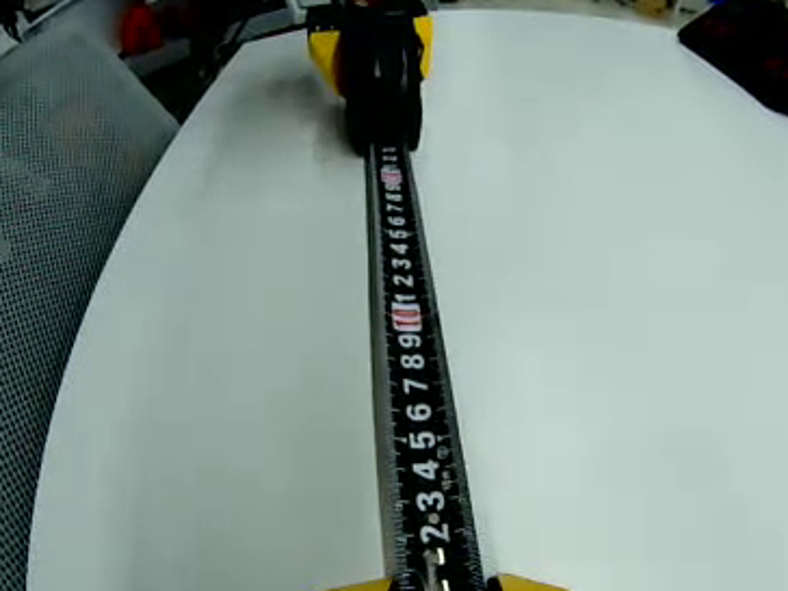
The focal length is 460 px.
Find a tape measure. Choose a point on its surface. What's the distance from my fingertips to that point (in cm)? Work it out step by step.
Where the fingertips would meet: pixel (459, 562), depth ≈ 12.5 cm
Tape measure: pixel (434, 553), depth ≈ 12.0 cm
Forward = object depth − fingertip depth = 12.0 − 12.5 = -0.5 cm
Right of the fingertips ≈ -0.7 cm
Down from the fingertips ≈ -0.5 cm
Total distance = √(forward² + right² + down²) = √((-0.5)² + (-0.7)² + (-0.5)²) = 1.0 cm
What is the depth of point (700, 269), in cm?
19.2
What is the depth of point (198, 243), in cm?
21.2
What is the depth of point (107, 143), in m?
0.249
